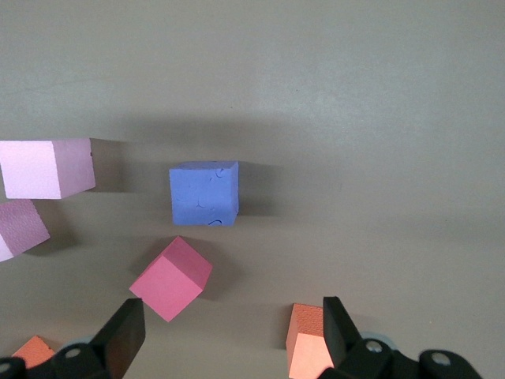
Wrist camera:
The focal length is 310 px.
Gripper's trailing side when heading for the orange block located at 309,359, camera view: left or right?
Left
To bring the purple block located at 24,230 toward the orange block located at 309,359, should the gripper drag it rightward in the image?
Yes
Setting something down next to the purple block located at 24,230 but not between the purple-blue block located at 203,187 and the purple block located at 24,230, which side of the purple block located at 24,230 should it go, left or right?
Left
